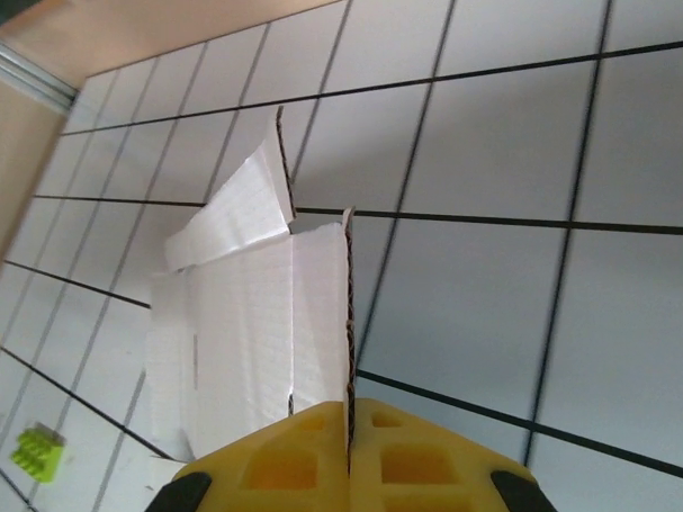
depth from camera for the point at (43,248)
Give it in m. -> roughly 0.564 m
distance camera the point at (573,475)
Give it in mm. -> roughly 189 mm
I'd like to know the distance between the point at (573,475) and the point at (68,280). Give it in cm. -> roughly 51.9 cm
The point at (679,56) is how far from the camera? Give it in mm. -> roughly 222 mm
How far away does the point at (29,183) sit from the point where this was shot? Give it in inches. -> roughly 28.3 in
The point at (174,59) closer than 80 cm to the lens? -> yes
